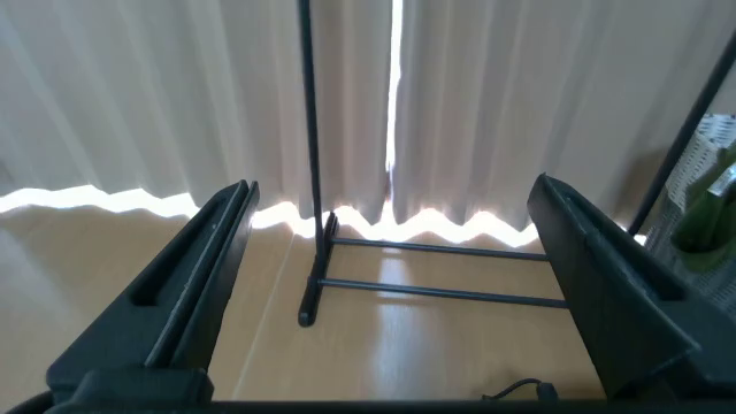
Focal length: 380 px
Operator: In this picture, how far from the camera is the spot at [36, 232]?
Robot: 47.3 in
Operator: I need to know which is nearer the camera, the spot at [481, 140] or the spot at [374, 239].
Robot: the spot at [481, 140]
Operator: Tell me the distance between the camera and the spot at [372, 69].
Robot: 37.2 in
